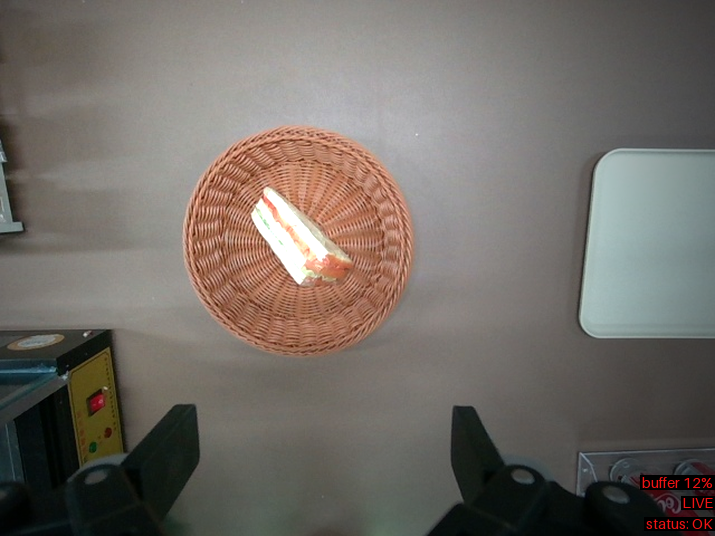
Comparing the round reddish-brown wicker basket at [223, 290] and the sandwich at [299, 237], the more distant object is the round reddish-brown wicker basket.
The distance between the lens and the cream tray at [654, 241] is 60.5 cm.
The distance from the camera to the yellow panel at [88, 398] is 56.5 cm.
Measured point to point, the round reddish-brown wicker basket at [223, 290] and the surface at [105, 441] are 27.2 cm apart.
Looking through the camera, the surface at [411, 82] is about 56.9 cm away.
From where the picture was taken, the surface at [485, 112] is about 57.7 cm away.
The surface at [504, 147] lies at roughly 58.5 cm from the camera.
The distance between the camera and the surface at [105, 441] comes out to 60.1 cm.
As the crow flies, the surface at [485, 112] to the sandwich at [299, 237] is 30.3 cm.
